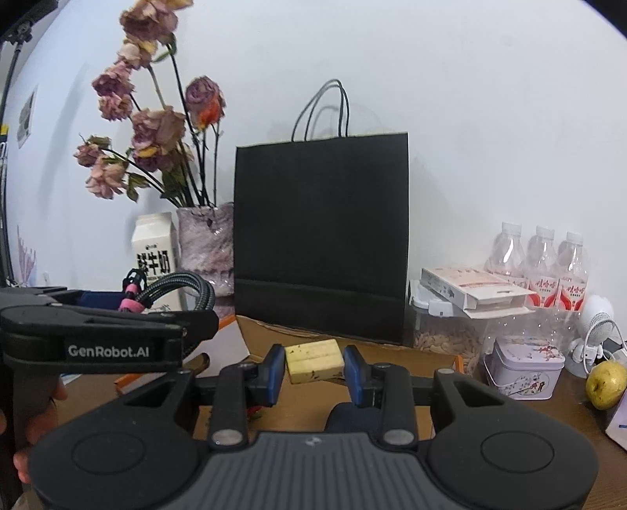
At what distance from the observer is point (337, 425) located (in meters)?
0.26

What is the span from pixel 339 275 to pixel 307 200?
0.10 metres

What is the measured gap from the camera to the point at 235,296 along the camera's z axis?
435 millimetres

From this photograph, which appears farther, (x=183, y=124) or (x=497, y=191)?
(x=497, y=191)

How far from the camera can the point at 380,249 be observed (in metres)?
0.34

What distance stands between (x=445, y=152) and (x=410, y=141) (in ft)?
0.19

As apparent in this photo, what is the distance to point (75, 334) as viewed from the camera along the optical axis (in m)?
0.08

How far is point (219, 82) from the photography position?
1.519ft

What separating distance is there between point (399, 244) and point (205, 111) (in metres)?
0.27

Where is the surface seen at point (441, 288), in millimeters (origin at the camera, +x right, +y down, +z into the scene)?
(160, 7, 347)

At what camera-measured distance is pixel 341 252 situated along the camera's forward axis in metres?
0.36

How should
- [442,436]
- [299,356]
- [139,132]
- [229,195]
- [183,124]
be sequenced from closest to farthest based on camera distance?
[442,436], [299,356], [139,132], [183,124], [229,195]

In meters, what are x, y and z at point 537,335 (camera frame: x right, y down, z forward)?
(0.339, 0.080, 0.345)

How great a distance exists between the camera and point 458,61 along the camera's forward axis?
0.32m

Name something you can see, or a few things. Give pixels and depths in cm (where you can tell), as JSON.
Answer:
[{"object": "yellow block", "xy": [313, 360], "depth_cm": 13.9}, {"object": "tabletop", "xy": [548, 412]}]

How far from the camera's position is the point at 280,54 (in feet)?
1.34

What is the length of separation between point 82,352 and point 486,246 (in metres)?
0.48

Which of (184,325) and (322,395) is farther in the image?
(322,395)
